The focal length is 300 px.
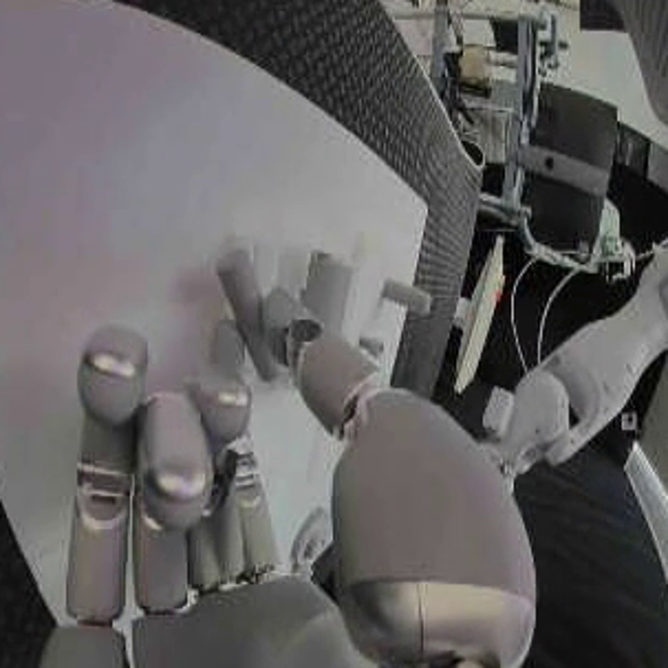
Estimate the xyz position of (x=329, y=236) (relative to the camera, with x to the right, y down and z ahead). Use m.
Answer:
(-0.002, -0.051, 0.194)

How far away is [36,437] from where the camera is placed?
2.70 inches

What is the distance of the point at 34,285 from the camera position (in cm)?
6.4

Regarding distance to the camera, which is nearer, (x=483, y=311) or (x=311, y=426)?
(x=311, y=426)

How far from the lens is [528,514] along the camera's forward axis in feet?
4.158

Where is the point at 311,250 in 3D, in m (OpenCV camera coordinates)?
(-0.013, -0.041, 0.182)

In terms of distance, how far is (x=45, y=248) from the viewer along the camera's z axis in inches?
2.57

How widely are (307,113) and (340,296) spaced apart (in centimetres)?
8.5

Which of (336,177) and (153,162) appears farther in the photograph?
(336,177)

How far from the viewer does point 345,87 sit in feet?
0.581

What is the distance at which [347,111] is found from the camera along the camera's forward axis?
7.29 inches

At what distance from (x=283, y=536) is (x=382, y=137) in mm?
296

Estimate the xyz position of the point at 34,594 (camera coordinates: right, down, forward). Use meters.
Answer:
(-0.138, 0.092, 0.066)

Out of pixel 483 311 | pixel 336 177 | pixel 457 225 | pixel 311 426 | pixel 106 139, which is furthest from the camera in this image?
pixel 483 311

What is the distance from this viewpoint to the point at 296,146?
0.501 ft

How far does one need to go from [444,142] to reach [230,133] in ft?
1.101

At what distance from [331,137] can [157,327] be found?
0.136 metres

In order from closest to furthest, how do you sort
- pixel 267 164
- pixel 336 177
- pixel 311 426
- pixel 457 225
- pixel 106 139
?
pixel 106 139 → pixel 267 164 → pixel 336 177 → pixel 311 426 → pixel 457 225

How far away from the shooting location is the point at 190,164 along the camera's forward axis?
106mm

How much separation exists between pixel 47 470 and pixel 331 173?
19.5cm

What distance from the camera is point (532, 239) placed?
3.499ft

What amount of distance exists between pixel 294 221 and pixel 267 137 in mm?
41
